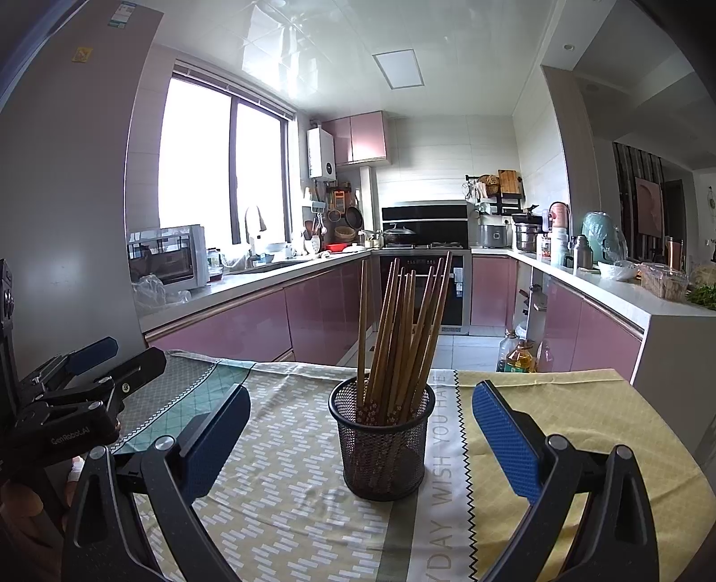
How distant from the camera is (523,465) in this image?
2.56 inches

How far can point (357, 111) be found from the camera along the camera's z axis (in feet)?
7.679

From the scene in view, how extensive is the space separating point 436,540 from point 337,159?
3073mm

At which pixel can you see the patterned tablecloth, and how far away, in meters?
(278, 502), 0.211 meters

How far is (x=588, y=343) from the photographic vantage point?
68.7 centimetres

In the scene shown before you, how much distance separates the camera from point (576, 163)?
1.162 metres

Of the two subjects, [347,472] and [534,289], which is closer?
[347,472]

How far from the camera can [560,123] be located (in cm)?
111.1

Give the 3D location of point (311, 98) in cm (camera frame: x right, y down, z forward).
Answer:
(-45.3, -195.3, 196.0)

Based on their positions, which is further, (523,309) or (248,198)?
(248,198)

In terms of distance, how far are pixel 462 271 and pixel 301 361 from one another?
159.2 cm

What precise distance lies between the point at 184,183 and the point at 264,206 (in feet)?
2.913

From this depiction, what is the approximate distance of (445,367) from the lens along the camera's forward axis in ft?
6.290

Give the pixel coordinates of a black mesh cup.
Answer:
(383, 441)

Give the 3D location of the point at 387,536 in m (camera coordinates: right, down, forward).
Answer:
(0.022, 0.190, 0.172)

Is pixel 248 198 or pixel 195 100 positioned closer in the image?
pixel 195 100

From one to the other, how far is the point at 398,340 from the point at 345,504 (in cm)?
17.1

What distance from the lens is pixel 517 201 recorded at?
2360 millimetres

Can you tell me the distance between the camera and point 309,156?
2.370 m
